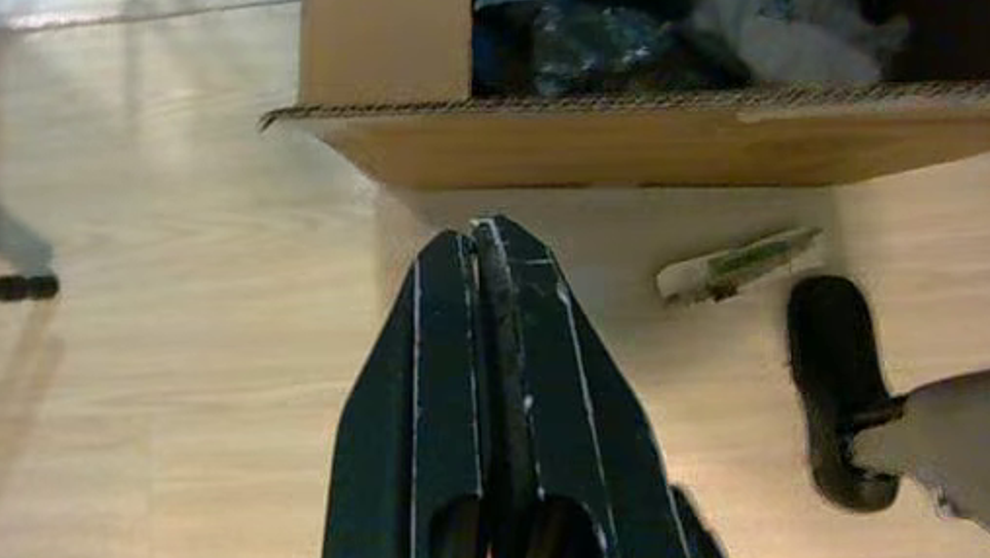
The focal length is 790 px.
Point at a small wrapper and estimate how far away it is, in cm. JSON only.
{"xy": [739, 264], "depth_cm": 65.2}
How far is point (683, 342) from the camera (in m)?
0.659
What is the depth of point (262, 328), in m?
0.687
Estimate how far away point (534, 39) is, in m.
0.386
